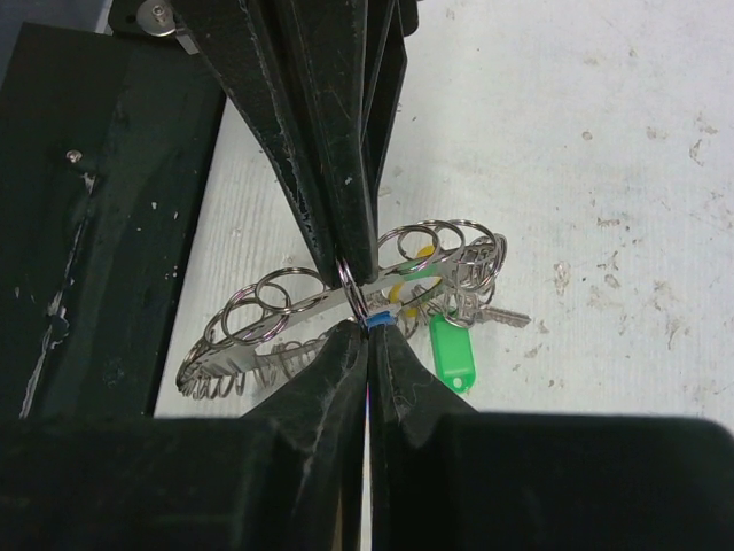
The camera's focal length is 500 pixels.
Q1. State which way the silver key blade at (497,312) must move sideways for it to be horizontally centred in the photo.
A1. Left.

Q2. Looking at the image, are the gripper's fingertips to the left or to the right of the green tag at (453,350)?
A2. Left.

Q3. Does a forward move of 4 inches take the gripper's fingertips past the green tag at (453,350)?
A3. Yes.

